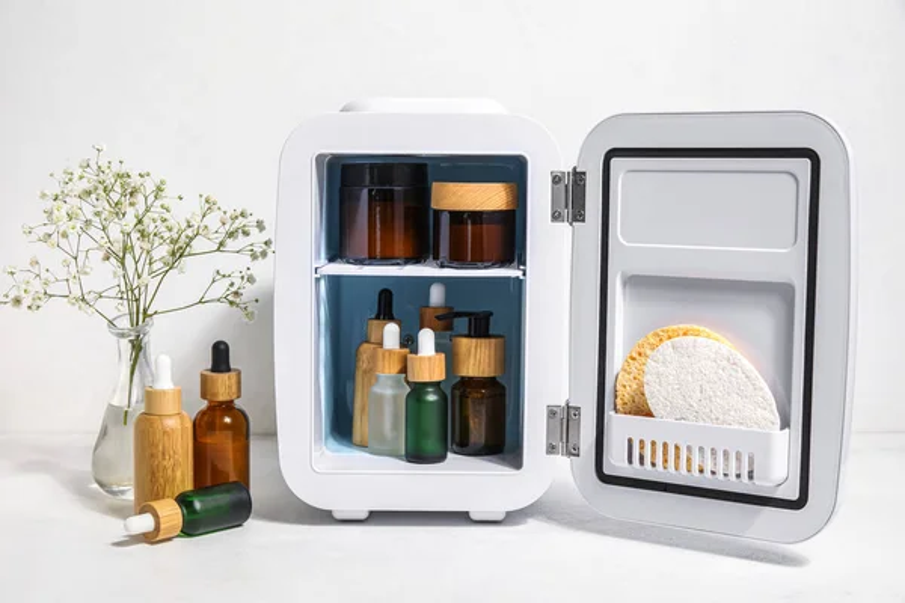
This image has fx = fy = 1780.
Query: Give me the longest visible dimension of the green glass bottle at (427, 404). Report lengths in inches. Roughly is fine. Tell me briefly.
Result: Lengthwise, the green glass bottle at (427, 404) comes in at around 3 inches.
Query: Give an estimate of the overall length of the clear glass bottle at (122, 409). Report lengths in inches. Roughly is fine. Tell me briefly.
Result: The real-world length of the clear glass bottle at (122, 409) comes to approximately 5 inches.
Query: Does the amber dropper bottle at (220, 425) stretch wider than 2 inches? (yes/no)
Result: No
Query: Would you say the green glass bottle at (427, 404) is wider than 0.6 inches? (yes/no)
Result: Yes
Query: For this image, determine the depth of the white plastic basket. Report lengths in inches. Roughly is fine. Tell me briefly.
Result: From the lens, the white plastic basket is about 44 inches away.
